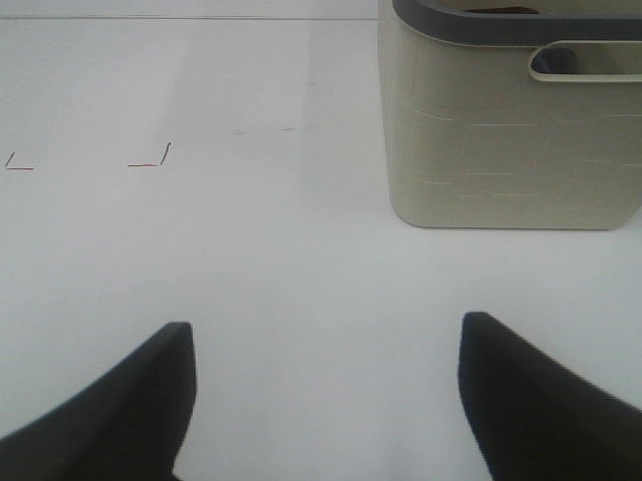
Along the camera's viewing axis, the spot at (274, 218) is 18.4in out.
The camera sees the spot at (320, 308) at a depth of 15.9in.
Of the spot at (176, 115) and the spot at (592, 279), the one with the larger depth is the spot at (176, 115).
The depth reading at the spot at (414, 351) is 14.9in.
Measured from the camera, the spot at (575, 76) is 12.0in away.
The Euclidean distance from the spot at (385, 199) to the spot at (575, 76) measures 8.1in.
